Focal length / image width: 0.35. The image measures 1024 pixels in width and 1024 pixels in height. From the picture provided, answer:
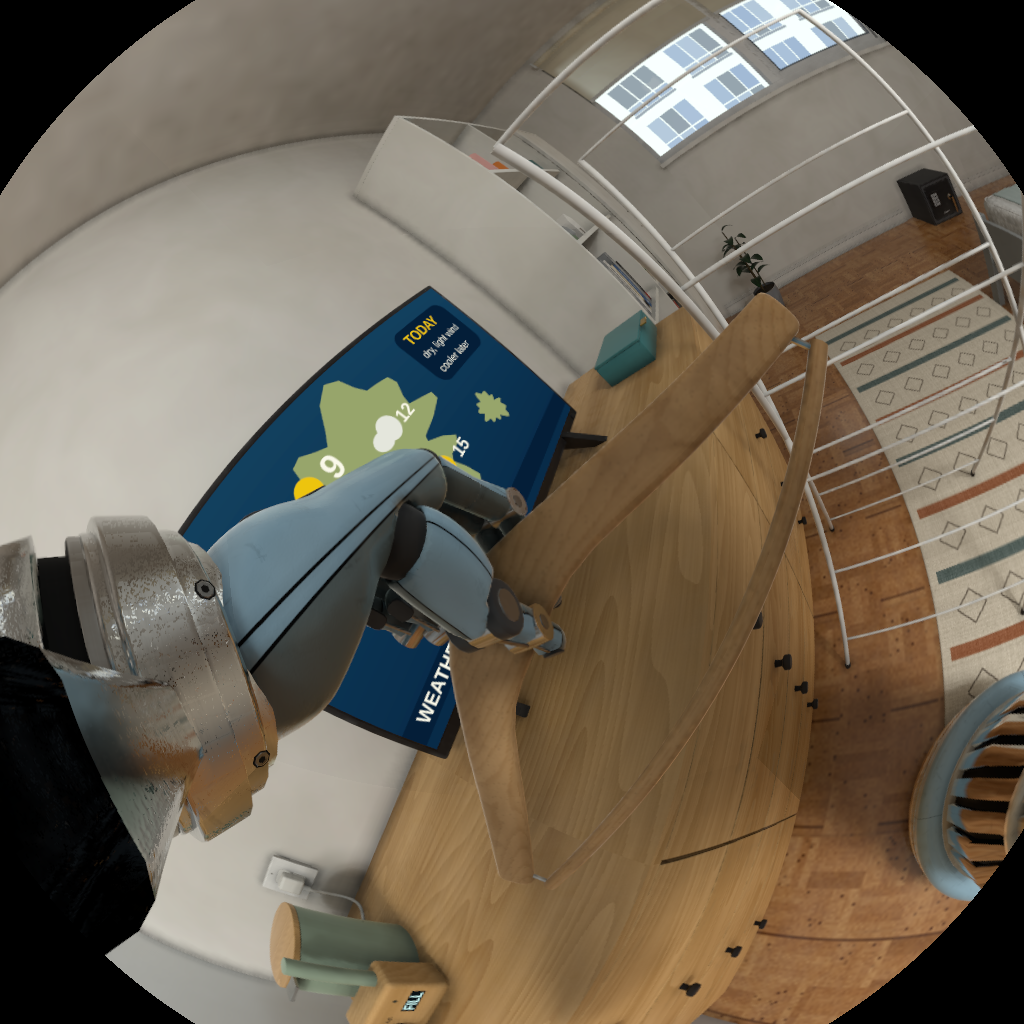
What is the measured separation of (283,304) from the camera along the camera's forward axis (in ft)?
2.023

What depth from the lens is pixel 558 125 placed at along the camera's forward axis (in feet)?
4.720

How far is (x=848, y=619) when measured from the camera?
71.0cm

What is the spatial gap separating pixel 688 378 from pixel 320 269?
0.972m

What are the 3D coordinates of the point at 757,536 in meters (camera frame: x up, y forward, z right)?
(-0.040, 0.497, 0.400)

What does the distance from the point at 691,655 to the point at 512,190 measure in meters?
1.154

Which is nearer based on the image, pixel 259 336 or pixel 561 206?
pixel 259 336

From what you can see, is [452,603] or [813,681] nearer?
[452,603]

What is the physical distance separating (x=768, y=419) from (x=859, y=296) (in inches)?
44.18

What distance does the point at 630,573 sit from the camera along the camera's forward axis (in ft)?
1.434

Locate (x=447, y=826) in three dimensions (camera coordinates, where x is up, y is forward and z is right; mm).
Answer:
(-435, 364, -89)

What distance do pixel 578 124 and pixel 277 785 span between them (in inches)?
130.22

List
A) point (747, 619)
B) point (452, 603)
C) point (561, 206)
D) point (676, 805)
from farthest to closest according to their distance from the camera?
point (561, 206) → point (676, 805) → point (747, 619) → point (452, 603)

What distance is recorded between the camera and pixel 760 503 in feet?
1.865

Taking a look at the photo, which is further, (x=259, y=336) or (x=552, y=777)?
(x=259, y=336)

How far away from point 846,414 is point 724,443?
1209 mm

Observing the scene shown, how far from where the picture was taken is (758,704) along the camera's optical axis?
36.1 centimetres

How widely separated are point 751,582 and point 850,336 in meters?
2.088

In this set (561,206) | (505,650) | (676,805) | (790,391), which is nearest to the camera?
(505,650)

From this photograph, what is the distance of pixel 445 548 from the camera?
10.8cm

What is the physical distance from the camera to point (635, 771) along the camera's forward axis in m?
0.260

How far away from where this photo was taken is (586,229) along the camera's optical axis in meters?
1.138

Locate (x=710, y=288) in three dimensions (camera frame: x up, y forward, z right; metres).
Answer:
(1.675, 2.077, 1.488)
